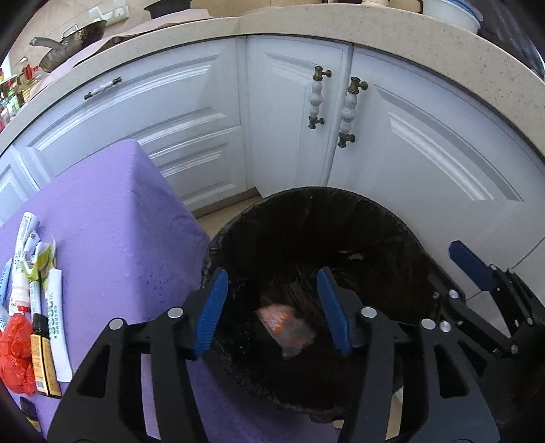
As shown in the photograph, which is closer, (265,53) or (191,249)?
(191,249)

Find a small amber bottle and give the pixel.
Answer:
(41, 354)

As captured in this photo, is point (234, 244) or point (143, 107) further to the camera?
point (143, 107)

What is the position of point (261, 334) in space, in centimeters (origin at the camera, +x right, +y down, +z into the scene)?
(-1.7, 16.7, 27.6)

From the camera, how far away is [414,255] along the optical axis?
0.754ft

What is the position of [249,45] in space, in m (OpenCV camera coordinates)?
(-0.068, -0.486, 0.434)

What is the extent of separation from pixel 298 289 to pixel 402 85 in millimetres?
340

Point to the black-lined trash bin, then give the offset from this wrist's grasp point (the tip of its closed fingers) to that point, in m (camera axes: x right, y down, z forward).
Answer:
(385, 232), offset (0.156, -0.018, 0.133)

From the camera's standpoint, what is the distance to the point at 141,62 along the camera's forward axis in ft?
1.12

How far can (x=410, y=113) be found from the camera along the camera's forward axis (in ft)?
0.64

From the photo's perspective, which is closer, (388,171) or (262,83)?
(388,171)

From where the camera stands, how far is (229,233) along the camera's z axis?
0.23 metres

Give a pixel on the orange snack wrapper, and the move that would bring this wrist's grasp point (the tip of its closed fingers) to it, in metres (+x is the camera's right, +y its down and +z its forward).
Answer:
[284,324], offset (0.017, 0.119, 0.154)

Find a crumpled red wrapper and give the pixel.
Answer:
(15, 351)

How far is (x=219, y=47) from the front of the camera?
1.375ft

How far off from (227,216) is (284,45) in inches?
27.91

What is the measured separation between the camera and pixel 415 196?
0.773ft

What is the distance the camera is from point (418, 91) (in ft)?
0.54

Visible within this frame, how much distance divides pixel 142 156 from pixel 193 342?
271 mm

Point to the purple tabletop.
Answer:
(112, 218)

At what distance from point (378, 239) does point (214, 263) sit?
0.729ft

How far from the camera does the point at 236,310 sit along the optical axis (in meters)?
0.24
